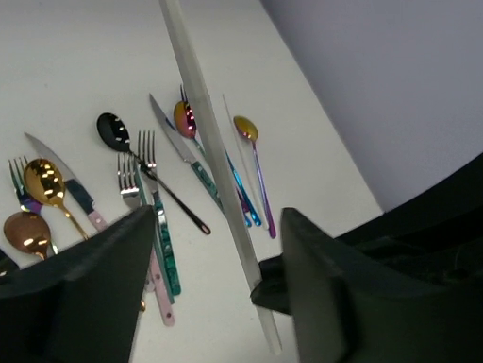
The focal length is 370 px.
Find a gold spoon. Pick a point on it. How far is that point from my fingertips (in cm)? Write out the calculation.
Where the fingertips would meet: pixel (217, 214), depth ≈ 14.9 cm
Gold spoon: pixel (25, 228), depth ≈ 38.1 cm
Ahead = object depth - fingertip depth = 38.1 - 14.9 = 23.2 cm
Right of the fingertips ≈ -20.8 cm
Down from the fingertips ≈ 4.2 cm
Distance = √(ahead² + right² + down²) = √(23.2² + (-20.8)² + 4.2²) = 31.4 cm
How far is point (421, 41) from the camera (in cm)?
61.7
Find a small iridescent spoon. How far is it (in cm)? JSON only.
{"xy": [246, 128], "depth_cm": 58.7}
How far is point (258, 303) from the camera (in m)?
0.158
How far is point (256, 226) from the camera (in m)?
0.547
